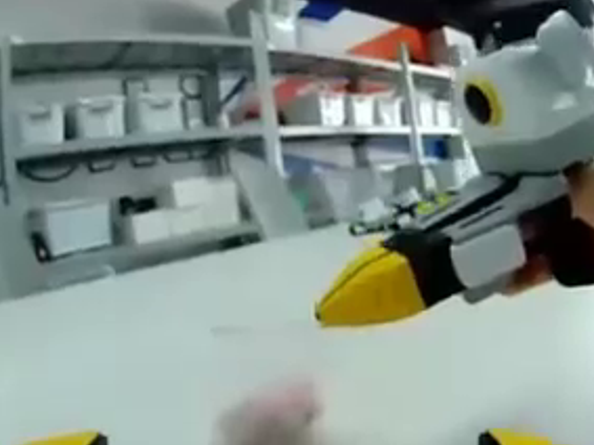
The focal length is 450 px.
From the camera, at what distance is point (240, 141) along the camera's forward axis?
3.29m

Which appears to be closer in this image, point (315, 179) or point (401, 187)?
point (315, 179)

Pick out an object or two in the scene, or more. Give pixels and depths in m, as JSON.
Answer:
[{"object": "bag", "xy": [267, 420], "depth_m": 0.308}]

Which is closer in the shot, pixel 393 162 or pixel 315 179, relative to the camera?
pixel 315 179

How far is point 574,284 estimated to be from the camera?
0.24 m

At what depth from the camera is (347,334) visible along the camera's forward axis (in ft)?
1.56

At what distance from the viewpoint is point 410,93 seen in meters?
3.55

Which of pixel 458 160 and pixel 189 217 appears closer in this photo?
pixel 189 217

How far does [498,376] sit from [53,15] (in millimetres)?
3311

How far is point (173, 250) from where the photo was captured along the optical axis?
100.94 inches

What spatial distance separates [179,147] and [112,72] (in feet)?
2.47

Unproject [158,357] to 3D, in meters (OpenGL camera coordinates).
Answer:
(-0.155, -0.151, -0.467)

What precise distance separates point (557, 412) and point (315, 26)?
4.11m

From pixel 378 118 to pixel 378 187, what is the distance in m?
0.56

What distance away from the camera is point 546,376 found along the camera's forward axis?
300 millimetres

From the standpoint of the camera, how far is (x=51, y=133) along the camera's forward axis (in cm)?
216.9

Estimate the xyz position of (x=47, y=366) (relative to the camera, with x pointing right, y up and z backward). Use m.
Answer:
(-0.298, -0.169, -0.453)

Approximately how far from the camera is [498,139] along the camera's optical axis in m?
0.23
